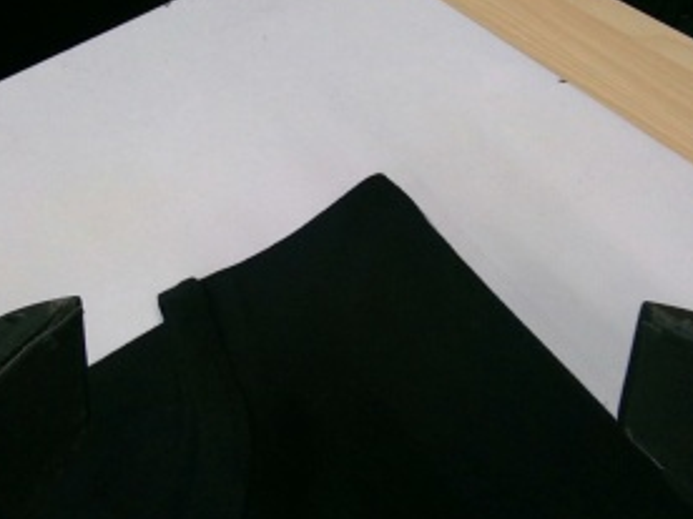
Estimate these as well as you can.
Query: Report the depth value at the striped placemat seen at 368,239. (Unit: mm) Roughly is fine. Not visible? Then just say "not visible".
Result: not visible
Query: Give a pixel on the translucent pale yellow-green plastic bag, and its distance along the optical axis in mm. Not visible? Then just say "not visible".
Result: not visible
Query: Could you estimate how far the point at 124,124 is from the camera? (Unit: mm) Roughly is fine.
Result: about 279 millimetres
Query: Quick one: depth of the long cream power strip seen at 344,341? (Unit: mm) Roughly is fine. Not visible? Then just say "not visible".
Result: not visible
